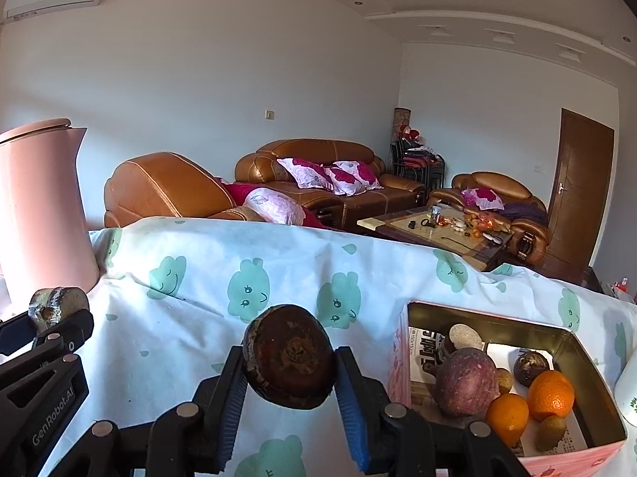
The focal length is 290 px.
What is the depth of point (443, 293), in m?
0.251
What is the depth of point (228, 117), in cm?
226.3
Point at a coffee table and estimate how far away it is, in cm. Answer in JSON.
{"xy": [440, 232], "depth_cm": 158.0}
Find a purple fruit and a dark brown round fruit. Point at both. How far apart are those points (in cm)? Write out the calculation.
Purple fruit: pixel (467, 382), depth ≈ 15.5 cm
Dark brown round fruit: pixel (291, 363), depth ≈ 10.5 cm
Difference in the image plane ≈ 12.1 cm
Depth difference = 15.5 - 10.5 = 5.0 cm
Distance = sqrt(difference in the image plane^2 + depth difference^2) = sqrt(12.1^2 + 5.0^2) = 13.1 cm
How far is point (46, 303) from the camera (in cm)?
12.4
